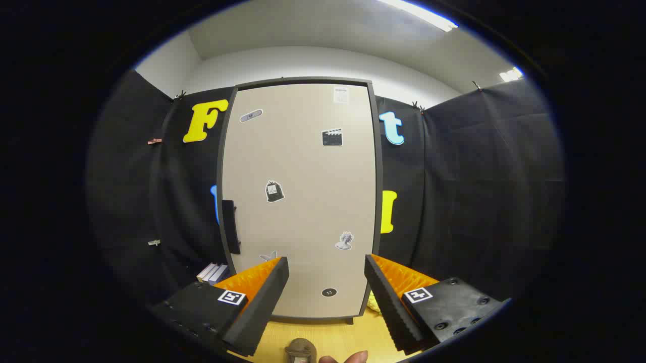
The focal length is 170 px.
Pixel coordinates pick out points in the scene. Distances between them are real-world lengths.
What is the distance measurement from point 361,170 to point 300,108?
0.220m

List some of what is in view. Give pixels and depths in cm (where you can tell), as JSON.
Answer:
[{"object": "cabinet", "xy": [300, 201], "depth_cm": 35.1}, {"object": "shoe", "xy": [301, 350]}, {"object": "wood floor", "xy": [327, 336]}]

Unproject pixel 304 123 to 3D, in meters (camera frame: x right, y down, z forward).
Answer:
(-0.051, -0.169, 0.350)

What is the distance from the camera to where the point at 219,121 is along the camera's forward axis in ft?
2.322

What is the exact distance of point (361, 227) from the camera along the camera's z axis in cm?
35.9

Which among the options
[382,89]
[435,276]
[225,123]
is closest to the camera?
[225,123]

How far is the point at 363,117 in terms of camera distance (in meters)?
0.358

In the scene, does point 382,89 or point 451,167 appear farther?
point 382,89

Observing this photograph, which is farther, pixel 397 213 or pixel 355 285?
pixel 397 213

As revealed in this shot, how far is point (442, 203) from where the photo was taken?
770mm

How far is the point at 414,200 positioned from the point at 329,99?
2.851ft

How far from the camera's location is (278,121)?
345 millimetres

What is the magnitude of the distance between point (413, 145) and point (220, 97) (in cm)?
126.8

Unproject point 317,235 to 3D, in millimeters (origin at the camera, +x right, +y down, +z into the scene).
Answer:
(-22, 121, 354)

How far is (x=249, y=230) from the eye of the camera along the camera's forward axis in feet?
1.121

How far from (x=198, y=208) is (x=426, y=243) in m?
1.338

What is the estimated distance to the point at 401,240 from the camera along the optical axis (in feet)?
3.157

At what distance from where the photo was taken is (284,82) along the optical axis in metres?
0.336
